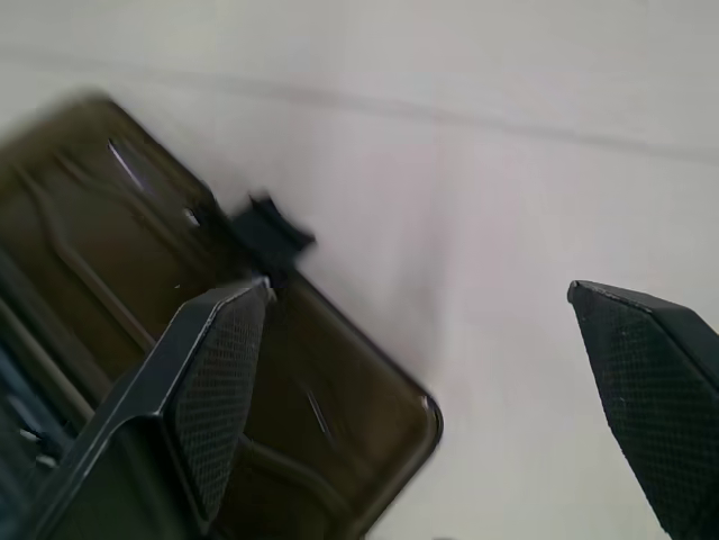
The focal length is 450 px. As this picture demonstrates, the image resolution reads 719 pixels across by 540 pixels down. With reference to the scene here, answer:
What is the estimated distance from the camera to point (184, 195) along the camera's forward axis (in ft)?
0.593

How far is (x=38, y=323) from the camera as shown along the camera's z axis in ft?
0.519

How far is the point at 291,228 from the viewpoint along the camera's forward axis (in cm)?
17.6

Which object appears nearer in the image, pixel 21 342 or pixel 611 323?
pixel 611 323

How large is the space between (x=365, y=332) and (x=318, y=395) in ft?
0.094

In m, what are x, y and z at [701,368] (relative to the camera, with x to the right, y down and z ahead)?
(0.049, 0.014, 0.062)

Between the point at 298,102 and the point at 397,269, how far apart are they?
9.2 centimetres

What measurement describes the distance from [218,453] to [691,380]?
7.1 cm

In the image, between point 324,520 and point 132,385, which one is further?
point 324,520

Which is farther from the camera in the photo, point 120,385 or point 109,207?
point 109,207

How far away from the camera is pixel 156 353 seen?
0.216ft

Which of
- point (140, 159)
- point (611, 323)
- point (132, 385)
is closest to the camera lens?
point (132, 385)

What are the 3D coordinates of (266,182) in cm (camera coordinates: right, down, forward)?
(-3.7, -3.6, 18.5)

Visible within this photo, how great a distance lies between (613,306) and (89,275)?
171 millimetres

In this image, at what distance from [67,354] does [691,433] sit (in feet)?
0.574

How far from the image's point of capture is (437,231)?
0.613 ft

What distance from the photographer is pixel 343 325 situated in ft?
0.543

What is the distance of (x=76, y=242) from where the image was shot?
0.171m

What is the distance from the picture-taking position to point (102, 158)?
0.607ft

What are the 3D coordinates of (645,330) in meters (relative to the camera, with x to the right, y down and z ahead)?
(0.048, 0.010, 0.073)

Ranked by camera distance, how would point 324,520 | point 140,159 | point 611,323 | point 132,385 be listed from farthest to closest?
point 140,159, point 324,520, point 611,323, point 132,385

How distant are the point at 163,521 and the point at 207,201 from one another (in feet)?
0.455

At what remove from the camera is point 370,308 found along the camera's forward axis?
16.9 centimetres
